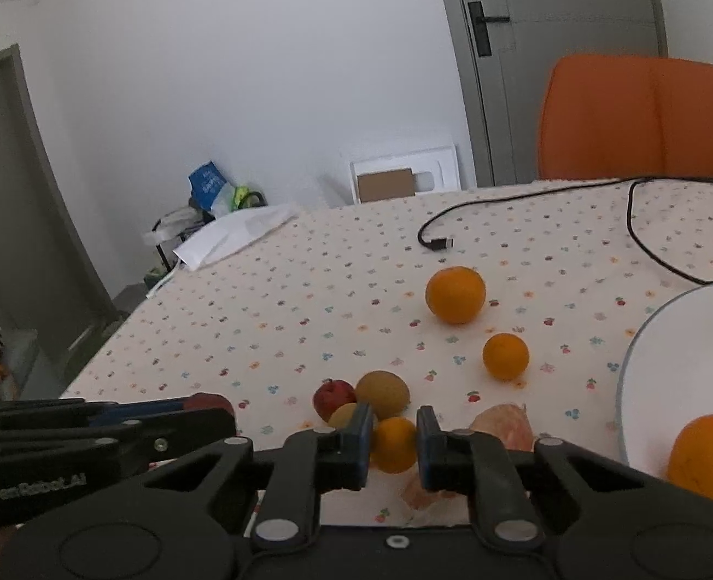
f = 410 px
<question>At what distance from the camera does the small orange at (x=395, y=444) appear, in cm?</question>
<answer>about 12.1cm</answer>
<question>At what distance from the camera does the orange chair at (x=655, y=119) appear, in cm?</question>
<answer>about 51.2cm</answer>
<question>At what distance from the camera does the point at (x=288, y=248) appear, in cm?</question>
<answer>about 45.6cm</answer>
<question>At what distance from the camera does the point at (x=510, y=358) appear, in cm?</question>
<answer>about 19.6cm</answer>
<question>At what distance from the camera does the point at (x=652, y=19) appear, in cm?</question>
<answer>about 100.9cm</answer>
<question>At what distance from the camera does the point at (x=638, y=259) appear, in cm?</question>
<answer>about 26.0cm</answer>
